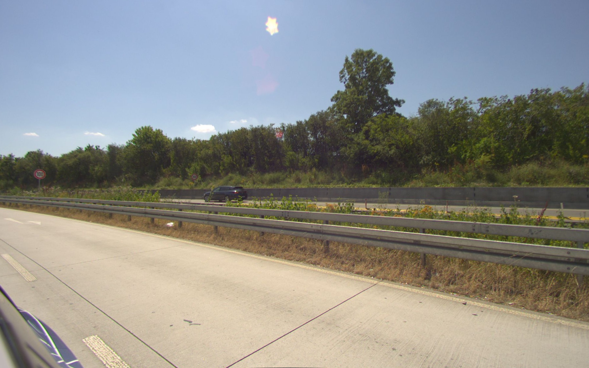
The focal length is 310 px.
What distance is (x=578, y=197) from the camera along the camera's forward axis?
15659 millimetres

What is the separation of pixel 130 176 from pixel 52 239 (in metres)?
41.2

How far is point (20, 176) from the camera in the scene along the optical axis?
72528 mm

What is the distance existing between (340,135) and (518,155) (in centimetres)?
1261

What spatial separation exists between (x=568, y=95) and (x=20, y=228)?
2990cm

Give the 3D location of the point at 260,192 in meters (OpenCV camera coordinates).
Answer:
(-2.68, 0.86, 28.29)

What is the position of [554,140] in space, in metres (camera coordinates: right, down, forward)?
(16.27, -2.52, 18.84)

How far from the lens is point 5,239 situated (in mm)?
9027

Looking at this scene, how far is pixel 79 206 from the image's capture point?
52.6 ft

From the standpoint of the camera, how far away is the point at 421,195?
2000cm

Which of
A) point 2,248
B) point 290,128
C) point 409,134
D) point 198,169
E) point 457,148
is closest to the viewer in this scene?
point 2,248

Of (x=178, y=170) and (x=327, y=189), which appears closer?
(x=327, y=189)

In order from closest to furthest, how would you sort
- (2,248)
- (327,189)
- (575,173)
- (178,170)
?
(2,248), (575,173), (327,189), (178,170)

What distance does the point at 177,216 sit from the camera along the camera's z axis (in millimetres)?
9891

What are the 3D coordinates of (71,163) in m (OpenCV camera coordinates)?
(-38.04, -3.25, 53.27)

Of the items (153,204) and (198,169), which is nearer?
(153,204)

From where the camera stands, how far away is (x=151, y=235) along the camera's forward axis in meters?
9.41

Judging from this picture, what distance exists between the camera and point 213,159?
36644mm

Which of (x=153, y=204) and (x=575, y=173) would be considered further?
(x=575, y=173)

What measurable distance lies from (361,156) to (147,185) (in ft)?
101

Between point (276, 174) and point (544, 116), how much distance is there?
20.2 metres

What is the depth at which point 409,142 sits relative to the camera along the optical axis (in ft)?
76.2

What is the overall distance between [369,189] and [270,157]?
1517cm
